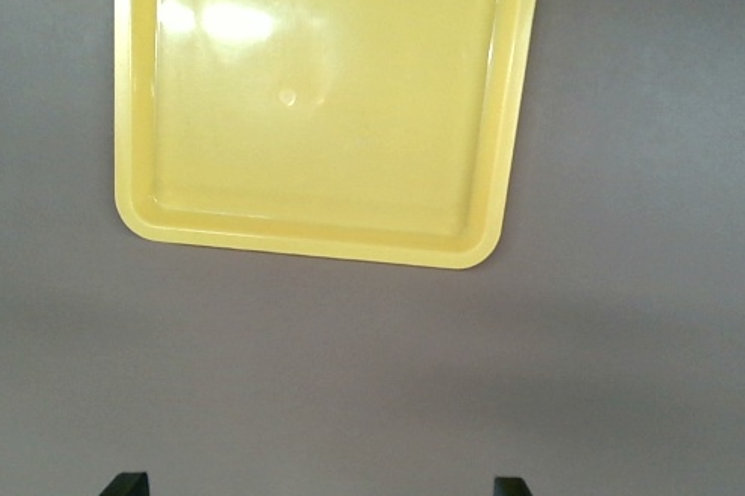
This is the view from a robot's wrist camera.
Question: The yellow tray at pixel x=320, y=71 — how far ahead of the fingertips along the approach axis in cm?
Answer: 36.1

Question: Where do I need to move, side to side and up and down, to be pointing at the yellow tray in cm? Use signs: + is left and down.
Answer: [2.5, -19.5]

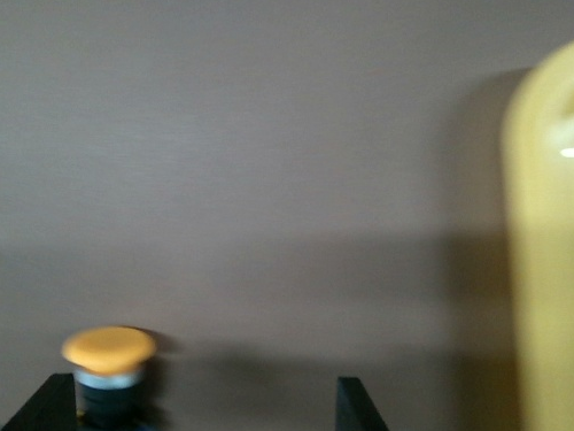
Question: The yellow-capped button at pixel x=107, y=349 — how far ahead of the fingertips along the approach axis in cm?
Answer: 4.0

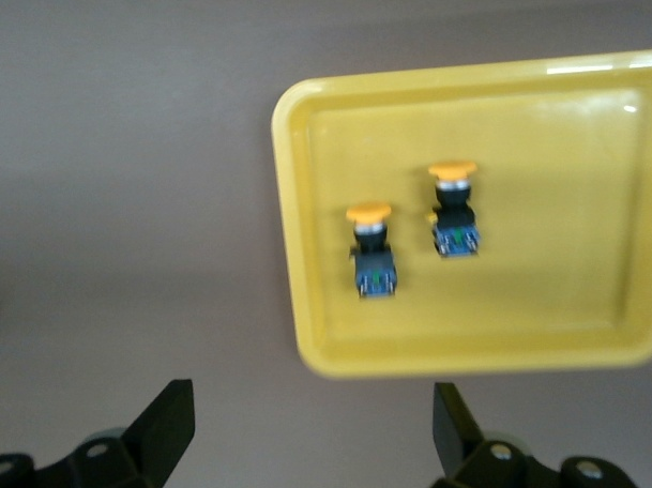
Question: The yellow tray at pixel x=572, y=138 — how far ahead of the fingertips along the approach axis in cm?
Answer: 19.9

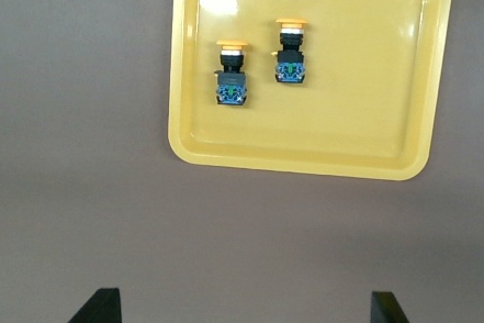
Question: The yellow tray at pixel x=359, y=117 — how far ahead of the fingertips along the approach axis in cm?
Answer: 40.6

